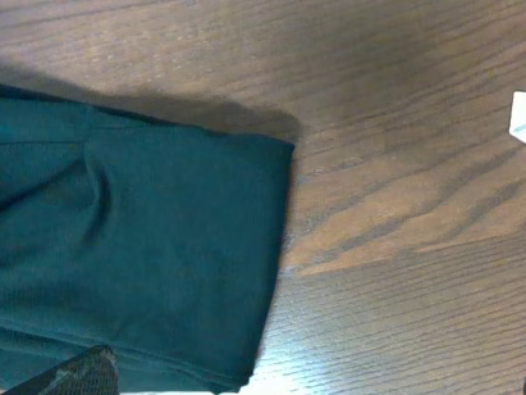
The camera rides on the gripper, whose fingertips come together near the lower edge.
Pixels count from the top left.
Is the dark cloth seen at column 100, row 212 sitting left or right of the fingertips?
Left
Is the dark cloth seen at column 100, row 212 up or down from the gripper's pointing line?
Down
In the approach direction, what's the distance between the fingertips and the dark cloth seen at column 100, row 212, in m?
0.157 m
